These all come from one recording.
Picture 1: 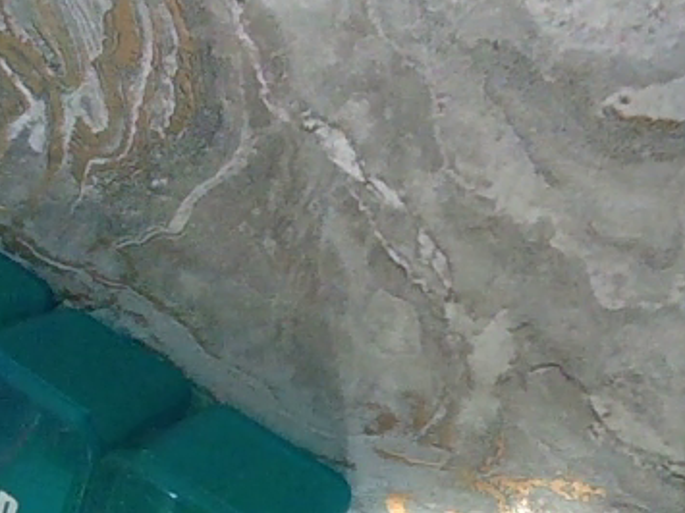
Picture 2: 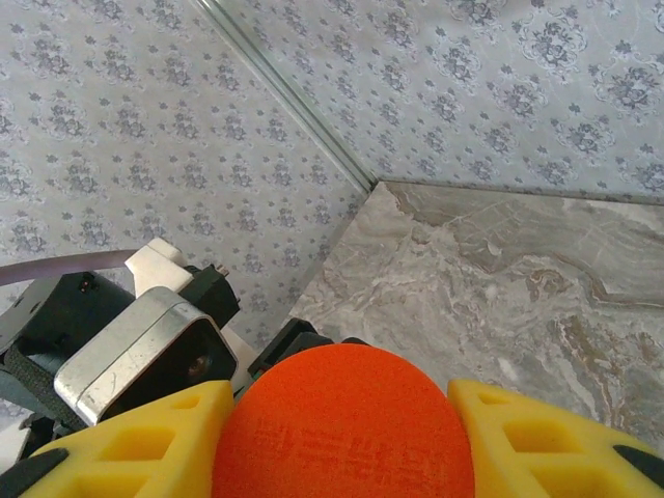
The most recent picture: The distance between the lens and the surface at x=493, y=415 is 0.074 metres.
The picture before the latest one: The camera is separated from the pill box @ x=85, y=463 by 0.096 metres.
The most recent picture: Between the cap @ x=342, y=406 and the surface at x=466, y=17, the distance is 0.472 metres.
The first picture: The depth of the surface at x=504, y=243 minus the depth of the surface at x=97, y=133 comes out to -0.025 metres.
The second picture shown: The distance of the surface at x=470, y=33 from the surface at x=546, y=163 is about 0.209 metres.
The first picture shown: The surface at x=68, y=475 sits 0.097 metres from the camera.
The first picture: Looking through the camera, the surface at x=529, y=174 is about 0.088 metres away.
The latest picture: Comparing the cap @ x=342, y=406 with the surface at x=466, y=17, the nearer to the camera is the cap @ x=342, y=406.
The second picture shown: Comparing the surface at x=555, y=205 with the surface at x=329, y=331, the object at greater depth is the surface at x=329, y=331.
